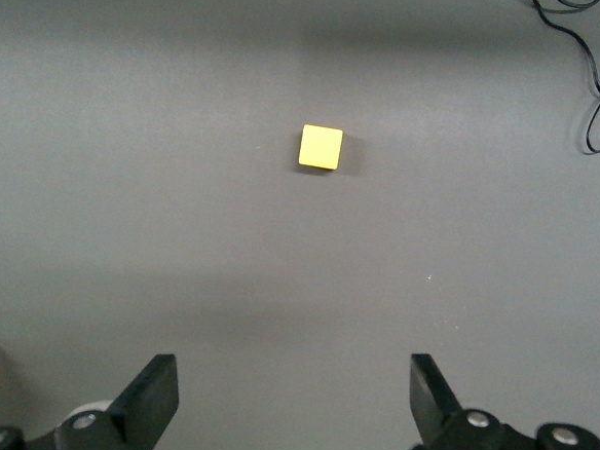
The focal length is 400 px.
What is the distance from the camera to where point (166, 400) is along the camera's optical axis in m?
0.14

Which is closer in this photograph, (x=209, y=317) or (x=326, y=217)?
(x=326, y=217)

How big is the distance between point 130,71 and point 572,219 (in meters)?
0.65

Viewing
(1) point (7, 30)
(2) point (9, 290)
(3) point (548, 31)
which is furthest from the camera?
(2) point (9, 290)

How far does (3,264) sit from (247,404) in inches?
17.42

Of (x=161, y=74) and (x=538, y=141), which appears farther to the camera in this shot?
(x=161, y=74)

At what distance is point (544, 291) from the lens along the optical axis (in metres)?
0.55

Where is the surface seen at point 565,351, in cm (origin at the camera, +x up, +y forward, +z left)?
(-18.6, 56.3, -38.9)

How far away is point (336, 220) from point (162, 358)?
1.435ft

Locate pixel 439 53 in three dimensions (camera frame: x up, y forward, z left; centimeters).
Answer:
(22.8, 52.2, -18.5)

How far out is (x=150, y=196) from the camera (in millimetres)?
592

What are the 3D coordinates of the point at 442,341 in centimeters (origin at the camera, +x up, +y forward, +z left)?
(-17.3, 58.0, -21.1)

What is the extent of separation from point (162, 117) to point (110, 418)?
1.722 ft

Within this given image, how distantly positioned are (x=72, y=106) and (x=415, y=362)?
24.49 inches

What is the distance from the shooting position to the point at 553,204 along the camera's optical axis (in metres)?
0.54

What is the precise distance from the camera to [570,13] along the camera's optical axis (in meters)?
0.50

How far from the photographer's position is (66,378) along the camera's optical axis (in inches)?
25.71

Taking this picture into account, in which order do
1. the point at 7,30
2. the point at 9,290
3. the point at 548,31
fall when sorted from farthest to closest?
the point at 9,290 → the point at 7,30 → the point at 548,31

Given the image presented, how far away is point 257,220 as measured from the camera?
581 mm

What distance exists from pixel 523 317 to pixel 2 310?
806 millimetres

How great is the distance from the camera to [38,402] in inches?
26.16

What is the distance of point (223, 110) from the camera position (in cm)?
56.2

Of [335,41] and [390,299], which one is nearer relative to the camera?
[335,41]
